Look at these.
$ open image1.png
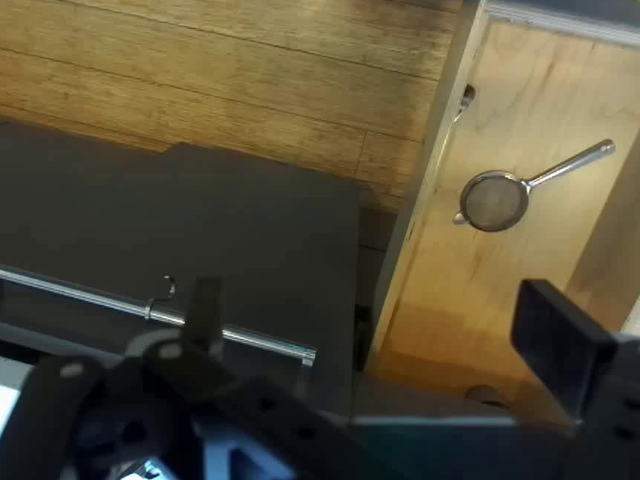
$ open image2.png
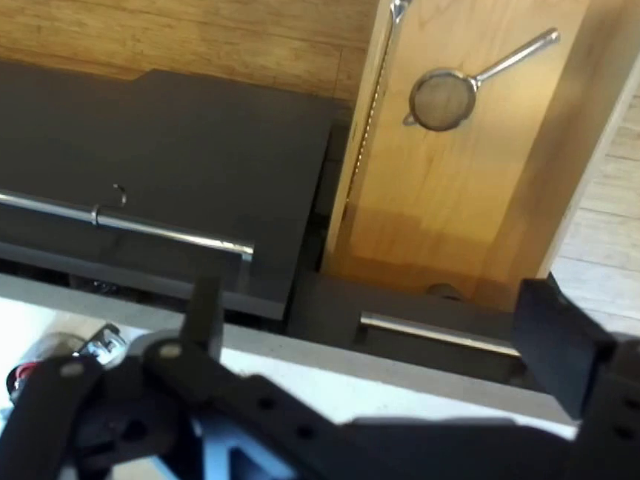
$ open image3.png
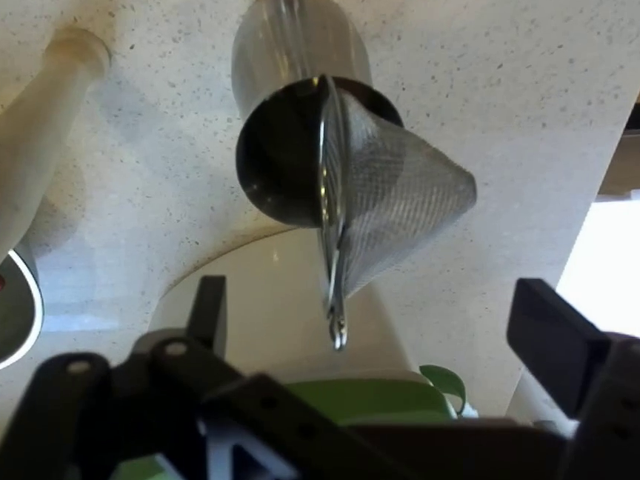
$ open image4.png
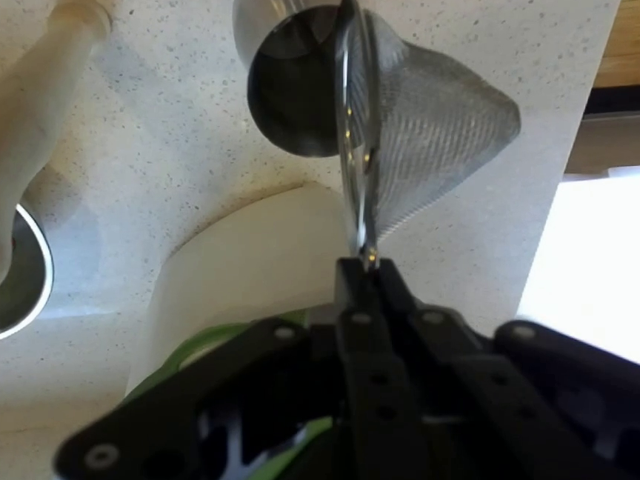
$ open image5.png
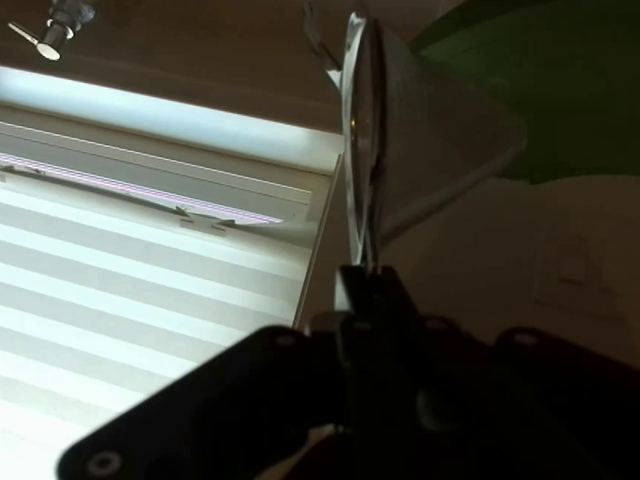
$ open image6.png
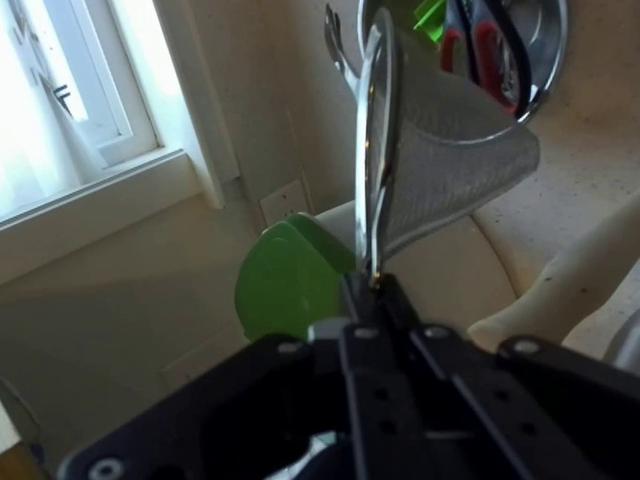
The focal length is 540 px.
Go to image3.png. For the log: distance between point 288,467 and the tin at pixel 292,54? 9 in
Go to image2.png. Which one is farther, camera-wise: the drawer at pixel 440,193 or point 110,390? The drawer at pixel 440,193
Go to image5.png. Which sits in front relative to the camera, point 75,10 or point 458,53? Point 458,53
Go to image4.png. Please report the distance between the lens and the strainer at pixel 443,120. 6 in
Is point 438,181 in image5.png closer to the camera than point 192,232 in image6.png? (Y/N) Y
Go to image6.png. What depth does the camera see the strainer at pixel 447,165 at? 7 in
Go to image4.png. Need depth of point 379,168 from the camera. 6 in
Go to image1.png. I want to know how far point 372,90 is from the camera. 50 in
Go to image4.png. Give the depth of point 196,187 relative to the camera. 19 in
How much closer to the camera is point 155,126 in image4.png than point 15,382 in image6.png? 6 in
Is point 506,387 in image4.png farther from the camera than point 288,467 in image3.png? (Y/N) Y
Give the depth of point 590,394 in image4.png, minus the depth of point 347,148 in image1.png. -48 in
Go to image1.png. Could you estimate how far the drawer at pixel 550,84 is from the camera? 25 in
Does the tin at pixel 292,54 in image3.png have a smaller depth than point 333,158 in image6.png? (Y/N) Y
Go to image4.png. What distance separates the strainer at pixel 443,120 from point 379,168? 1 in
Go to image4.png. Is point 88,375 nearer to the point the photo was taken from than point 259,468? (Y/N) N
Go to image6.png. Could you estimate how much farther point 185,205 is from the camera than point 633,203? 11 in
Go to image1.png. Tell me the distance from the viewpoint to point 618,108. 25 in
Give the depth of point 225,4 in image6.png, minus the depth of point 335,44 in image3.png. 16 in
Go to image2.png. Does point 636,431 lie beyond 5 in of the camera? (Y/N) N
